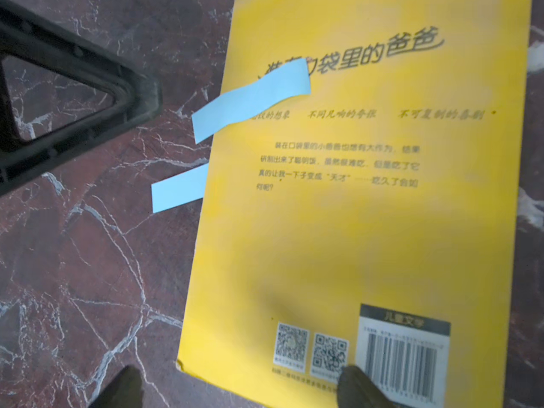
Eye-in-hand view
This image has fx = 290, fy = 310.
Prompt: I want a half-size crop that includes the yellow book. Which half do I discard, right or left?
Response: Left

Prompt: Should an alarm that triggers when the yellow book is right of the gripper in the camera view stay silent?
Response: No

